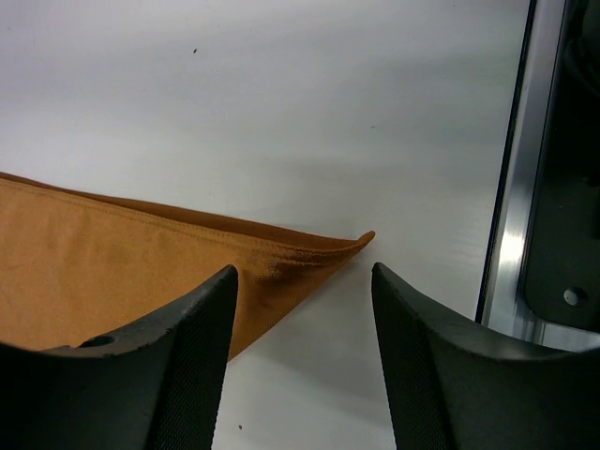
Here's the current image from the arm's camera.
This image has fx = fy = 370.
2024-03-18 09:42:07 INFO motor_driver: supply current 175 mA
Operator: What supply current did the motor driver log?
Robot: The motor driver logged a supply current of 175 mA.
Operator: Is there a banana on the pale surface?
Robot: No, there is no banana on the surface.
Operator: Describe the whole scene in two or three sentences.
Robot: A folded orange-brown cloth lies on a plain, pale grey surface, with one corner pointing between two dark gripper fingers. Along the right side runs a shiny metal strip with a black object beside it.
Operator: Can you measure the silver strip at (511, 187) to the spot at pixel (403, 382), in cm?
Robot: 8.8
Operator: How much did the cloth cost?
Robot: Can't tell from the photo.
